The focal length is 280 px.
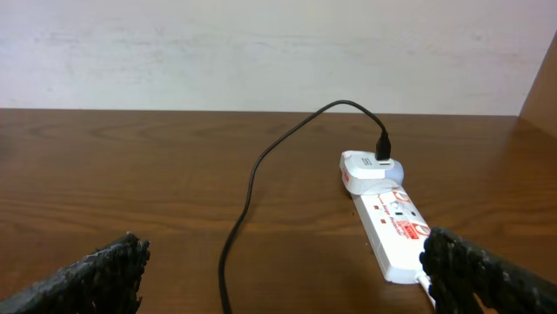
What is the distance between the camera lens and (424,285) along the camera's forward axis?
0.26 m

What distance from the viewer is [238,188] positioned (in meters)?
0.39

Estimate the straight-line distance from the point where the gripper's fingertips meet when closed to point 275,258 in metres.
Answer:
0.21

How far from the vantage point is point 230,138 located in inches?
20.12

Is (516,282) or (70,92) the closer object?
(516,282)

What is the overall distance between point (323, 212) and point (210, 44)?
393mm

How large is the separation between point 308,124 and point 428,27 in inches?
11.72

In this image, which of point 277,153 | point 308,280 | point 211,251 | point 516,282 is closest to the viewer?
point 516,282

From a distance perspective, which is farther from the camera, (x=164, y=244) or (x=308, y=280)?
(x=164, y=244)

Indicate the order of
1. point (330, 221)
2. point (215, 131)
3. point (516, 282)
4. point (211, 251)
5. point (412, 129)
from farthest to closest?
point (412, 129) → point (215, 131) → point (330, 221) → point (211, 251) → point (516, 282)

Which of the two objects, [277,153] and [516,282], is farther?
[277,153]

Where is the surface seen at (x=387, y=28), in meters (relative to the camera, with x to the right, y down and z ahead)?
(0.216, -0.246, 0.543)

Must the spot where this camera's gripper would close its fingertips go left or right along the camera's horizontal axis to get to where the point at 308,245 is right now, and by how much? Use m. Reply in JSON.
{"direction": "right", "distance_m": 0.036}

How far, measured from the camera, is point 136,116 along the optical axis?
58.4cm

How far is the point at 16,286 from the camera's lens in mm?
258

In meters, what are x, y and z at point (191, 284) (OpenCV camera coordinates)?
(-0.079, 0.120, 0.262)

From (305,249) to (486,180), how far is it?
31.6 cm

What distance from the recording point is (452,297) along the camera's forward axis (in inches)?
3.19

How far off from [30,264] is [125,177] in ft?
0.49

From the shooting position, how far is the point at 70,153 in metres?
0.45

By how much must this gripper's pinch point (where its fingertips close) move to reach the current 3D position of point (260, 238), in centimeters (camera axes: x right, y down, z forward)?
(-1.7, 5.7, 21.9)

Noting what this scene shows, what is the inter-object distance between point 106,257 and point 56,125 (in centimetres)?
60.4

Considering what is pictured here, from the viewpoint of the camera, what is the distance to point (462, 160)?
1.526ft

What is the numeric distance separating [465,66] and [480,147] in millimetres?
190

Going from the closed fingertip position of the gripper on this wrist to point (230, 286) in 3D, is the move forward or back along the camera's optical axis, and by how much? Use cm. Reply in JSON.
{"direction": "forward", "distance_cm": 16.8}

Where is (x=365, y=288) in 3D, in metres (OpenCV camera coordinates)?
(0.084, 0.124, 0.263)

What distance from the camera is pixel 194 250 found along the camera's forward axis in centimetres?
29.6
